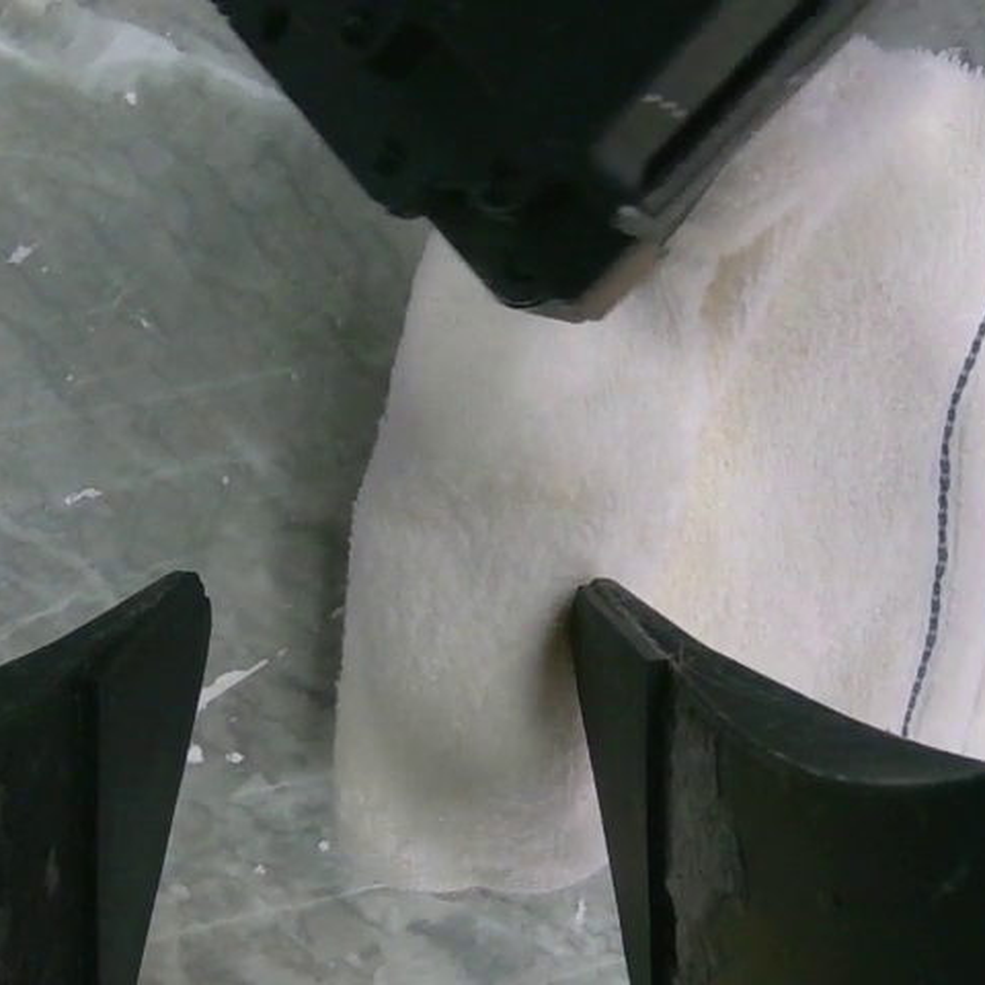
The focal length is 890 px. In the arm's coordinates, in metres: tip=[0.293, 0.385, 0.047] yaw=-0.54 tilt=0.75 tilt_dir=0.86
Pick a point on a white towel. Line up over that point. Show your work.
White towel: at (971, 247)
Spot straight below the gripper: (383, 590)
Error right in the image: about 0.118 m
Error up in the image: about 0.062 m
Image right, in the arm's axes = (cos(yaw), sin(yaw)) = (cos(-0.54), sin(-0.54)) = (0.858, -0.514)
Image up, in the arm's axes = (-sin(yaw), cos(yaw)) = (0.514, 0.858)
Move = error right * image right + error up * image up = 0.118 * (0.858, -0.514) + 0.062 * (0.514, 0.858) = (0.133, -0.007) m
Target = tip + move = (0.293, 0.385) + (0.133, -0.007) = (0.426, 0.378) m
Distance to move = sqrt(0.133^2 + (-0.007)^2) = 0.133 m
Lined up before the move (within 0.02 m)? 0.133 >= 0.02, so no
